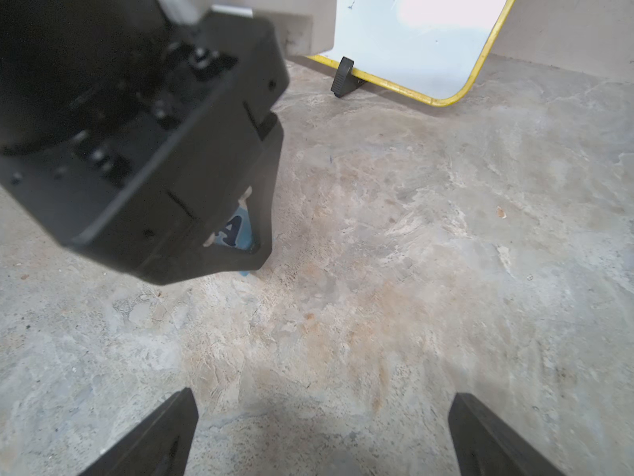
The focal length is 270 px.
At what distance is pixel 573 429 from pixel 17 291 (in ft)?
1.040

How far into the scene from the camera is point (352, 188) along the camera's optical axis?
0.222 m

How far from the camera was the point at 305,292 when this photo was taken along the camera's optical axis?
166mm

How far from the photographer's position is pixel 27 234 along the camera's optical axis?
0.614ft

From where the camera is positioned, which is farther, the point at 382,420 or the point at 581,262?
the point at 581,262

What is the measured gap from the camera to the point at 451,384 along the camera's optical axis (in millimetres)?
137

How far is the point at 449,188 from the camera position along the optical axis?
0.225 m

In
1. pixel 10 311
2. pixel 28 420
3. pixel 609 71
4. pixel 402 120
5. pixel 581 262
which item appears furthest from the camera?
pixel 609 71

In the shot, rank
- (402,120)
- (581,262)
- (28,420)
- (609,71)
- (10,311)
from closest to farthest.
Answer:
(28,420)
(10,311)
(581,262)
(402,120)
(609,71)

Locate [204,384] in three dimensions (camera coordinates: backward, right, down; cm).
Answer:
(-13.5, -5.8, 7.1)

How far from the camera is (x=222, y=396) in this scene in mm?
131

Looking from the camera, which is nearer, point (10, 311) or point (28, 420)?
point (28, 420)

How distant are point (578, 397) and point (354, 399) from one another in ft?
0.390

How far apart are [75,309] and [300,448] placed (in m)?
0.149

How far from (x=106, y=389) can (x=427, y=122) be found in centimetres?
32.2

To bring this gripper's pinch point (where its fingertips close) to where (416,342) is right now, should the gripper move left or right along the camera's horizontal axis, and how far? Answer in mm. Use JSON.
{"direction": "right", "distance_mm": 55}

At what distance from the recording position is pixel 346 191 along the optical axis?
219mm

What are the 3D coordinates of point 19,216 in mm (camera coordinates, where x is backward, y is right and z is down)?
(-196, -215, -14)

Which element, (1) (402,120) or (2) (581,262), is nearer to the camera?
(2) (581,262)

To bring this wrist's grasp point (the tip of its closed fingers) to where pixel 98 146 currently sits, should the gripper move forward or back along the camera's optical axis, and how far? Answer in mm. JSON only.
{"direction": "back", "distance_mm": 30}

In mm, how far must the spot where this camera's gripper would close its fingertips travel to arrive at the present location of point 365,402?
50

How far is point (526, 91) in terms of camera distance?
32.4cm

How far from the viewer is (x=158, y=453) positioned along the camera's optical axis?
7.0cm

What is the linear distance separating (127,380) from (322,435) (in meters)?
0.103

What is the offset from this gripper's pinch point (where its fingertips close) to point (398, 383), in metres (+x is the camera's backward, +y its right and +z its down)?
(-0.044, 0.041, 0.016)

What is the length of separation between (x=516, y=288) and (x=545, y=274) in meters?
0.027

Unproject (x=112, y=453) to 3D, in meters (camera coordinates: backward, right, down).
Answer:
(-0.063, -0.050, 0.049)
